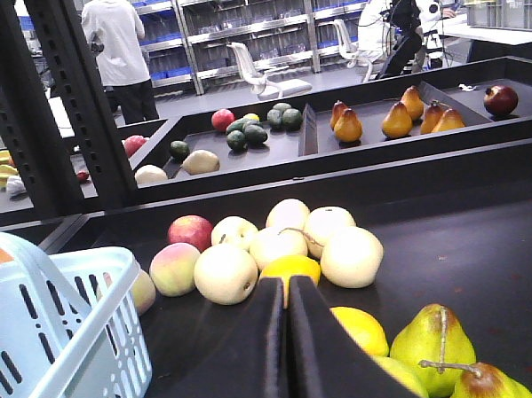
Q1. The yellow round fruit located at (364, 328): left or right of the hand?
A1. Right

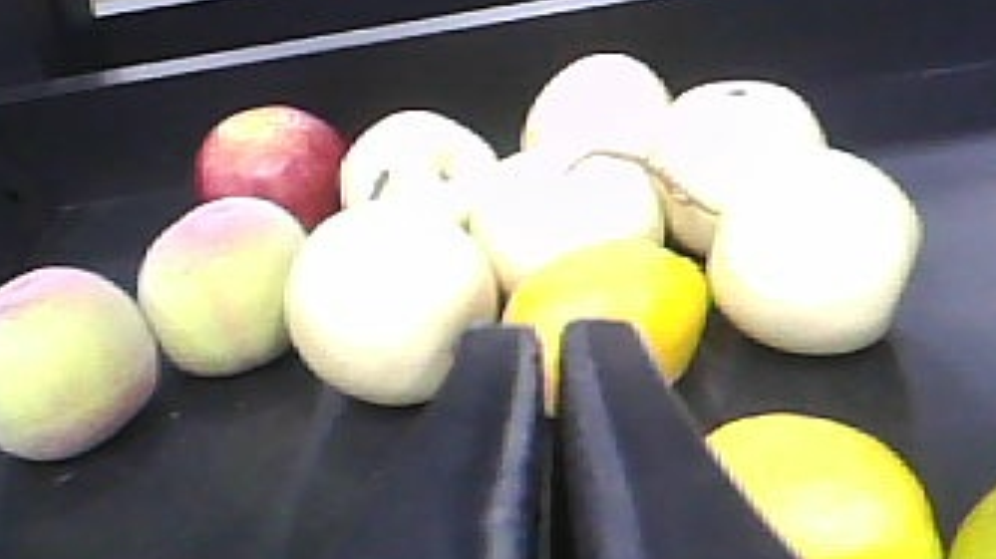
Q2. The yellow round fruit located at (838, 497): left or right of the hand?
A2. Right

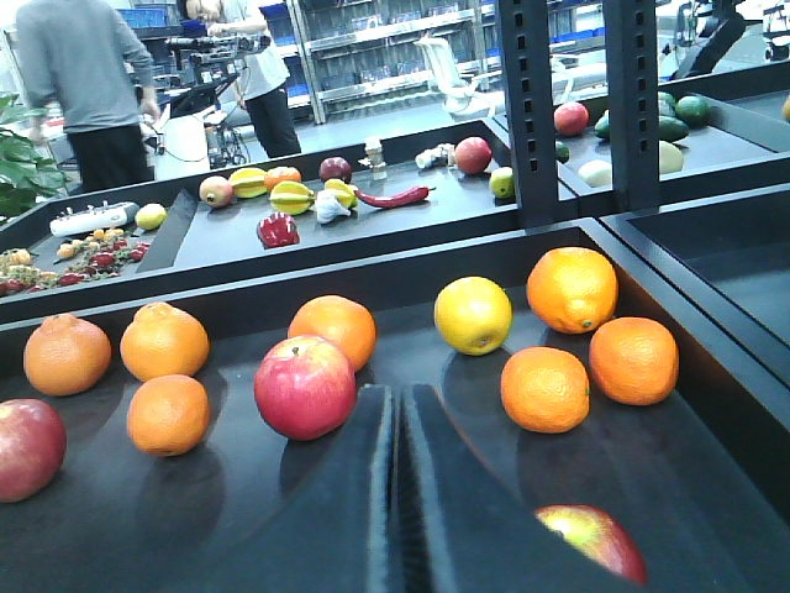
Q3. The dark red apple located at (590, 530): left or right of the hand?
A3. Right

